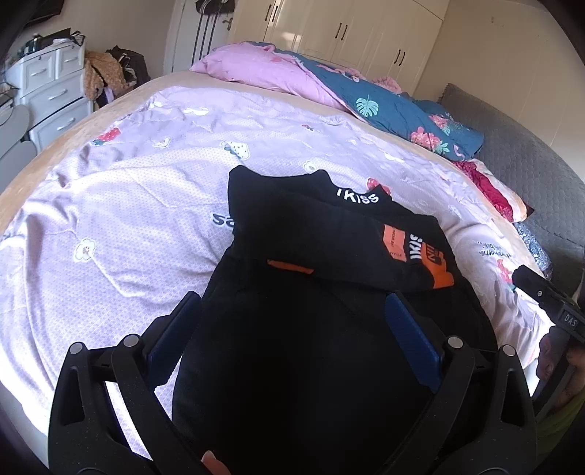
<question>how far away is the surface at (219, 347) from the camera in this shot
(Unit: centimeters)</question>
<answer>15.5 cm</answer>
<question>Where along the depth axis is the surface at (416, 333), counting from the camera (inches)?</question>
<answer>2.9 in</answer>
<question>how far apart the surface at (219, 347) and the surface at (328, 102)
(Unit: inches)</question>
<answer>44.7 in</answer>
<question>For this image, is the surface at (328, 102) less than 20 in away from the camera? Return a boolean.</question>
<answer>false</answer>
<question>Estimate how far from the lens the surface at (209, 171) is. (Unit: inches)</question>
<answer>12.7 in</answer>
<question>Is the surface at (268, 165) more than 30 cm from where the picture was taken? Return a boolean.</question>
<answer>true</answer>
